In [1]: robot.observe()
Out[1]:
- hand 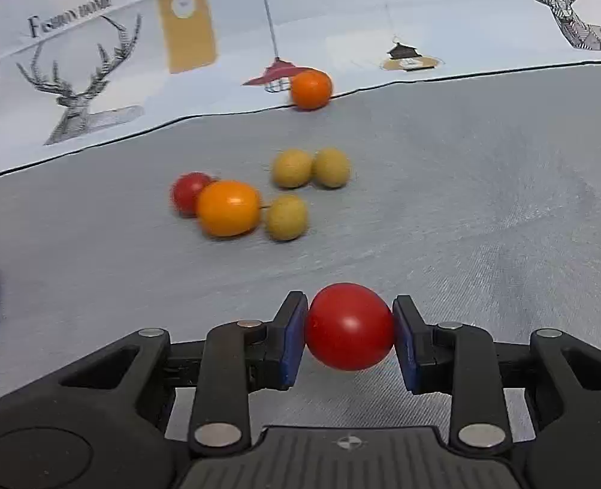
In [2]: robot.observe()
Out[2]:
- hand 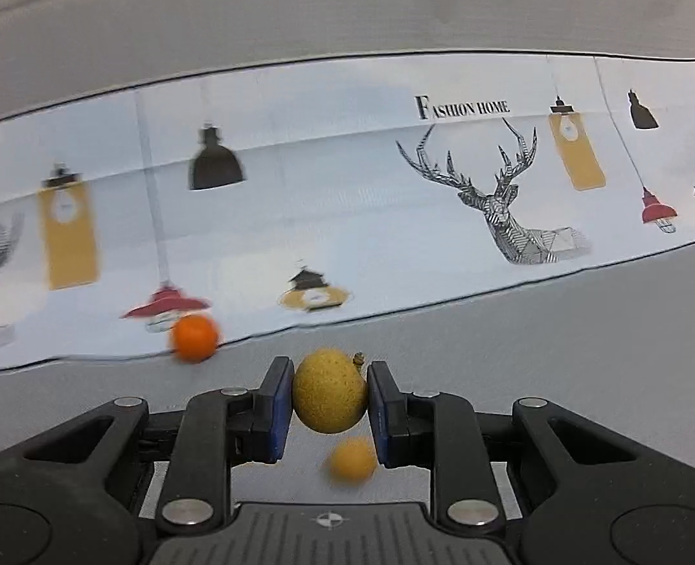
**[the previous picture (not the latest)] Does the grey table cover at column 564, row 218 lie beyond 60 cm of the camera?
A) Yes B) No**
B

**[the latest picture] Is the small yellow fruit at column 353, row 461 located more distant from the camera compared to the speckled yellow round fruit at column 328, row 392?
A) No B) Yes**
B

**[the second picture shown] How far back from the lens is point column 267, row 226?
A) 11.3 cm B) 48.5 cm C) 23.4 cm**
B

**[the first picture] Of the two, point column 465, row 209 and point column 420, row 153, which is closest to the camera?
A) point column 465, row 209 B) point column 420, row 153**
A

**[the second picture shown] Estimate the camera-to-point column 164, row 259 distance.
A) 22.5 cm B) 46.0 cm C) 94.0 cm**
B

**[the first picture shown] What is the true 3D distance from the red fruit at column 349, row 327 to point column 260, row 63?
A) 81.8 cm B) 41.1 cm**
B

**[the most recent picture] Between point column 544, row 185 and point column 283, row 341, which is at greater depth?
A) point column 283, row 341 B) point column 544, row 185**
B

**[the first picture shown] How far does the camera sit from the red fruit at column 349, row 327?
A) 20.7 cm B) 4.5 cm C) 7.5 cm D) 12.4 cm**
D

